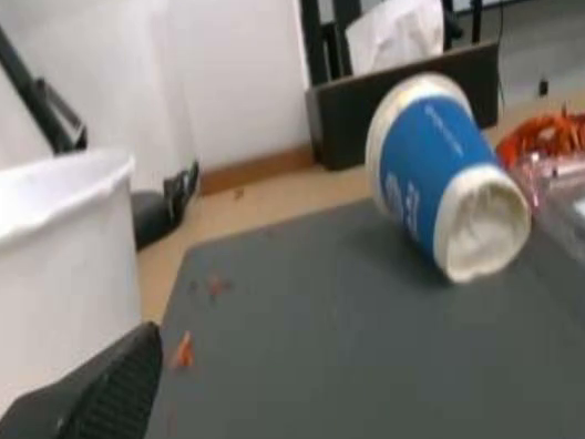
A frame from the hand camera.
[INFO] the spot at (495, 383) or the spot at (458, 112) farther away: the spot at (458, 112)
[INFO] measured depth of the spot at (94, 334): 12.7 in
[INFO] far object the spot at (503, 384) vs the spot at (235, 13): the spot at (235, 13)
[INFO] measured distance the spot at (458, 112) to the spot at (235, 13): 14.9 in
[INFO] distance from camera to the spot at (54, 130): 22.9 in
[INFO] the spot at (33, 90) camera range: 23.2 in
[INFO] straight-line distance the spot at (33, 90) to the spot at (495, 383): 20.8 in
